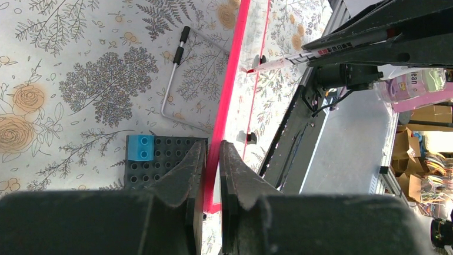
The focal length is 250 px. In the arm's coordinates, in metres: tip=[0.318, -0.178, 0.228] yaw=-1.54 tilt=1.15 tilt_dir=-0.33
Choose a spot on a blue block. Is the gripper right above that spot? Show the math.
Blue block: pixel (140, 142)
Going straight down, the gripper lands at: (110, 150)
Error right in the picture ≈ 0.027 m
Error up in the picture ≈ 0.009 m
Picture right, in the arm's axes = (cos(yaw), sin(yaw)) = (cos(-1.54), sin(-1.54)) = (0.031, -1.000)
Picture up, in the arm's axes = (-sin(yaw), cos(yaw)) = (1.000, 0.031)
Move = error right × picture right + error up × picture up = 0.027 × (0.031, -1.000) + 0.009 × (1.000, 0.031) = (0.010, -0.027) m
Goal = tip + move = (0.318, -0.178) + (0.010, -0.027) = (0.328, -0.205) m
Distance to move = √(0.010² + (-0.027)²) = 0.029 m
Lined up (within 0.02 m)? 0.029 ≥ 0.02, so no
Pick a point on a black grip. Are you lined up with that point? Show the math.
Black grip: pixel (185, 32)
Going straight down, the gripper lands at: (110, 150)
Error right in the picture ≈ 0.098 m
Error up in the picture ≈ 0.185 m
Picture right, in the arm's axes = (cos(yaw), sin(yaw)) = (cos(-1.54), sin(-1.54)) = (0.031, -1.000)
Picture up, in the arm's axes = (-sin(yaw), cos(yaw)) = (1.000, 0.031)
Move = error right × picture right + error up × picture up = 0.098 × (0.031, -1.000) + 0.185 × (1.000, 0.031) = (0.188, -0.092) m
Goal = tip + move = (0.318, -0.178) + (0.188, -0.092) = (0.506, -0.270) m
Distance to move = √(0.188² + (-0.092)²) = 0.209 m
Lined up (within 0.02 m)? 0.209 ≥ 0.02, so no
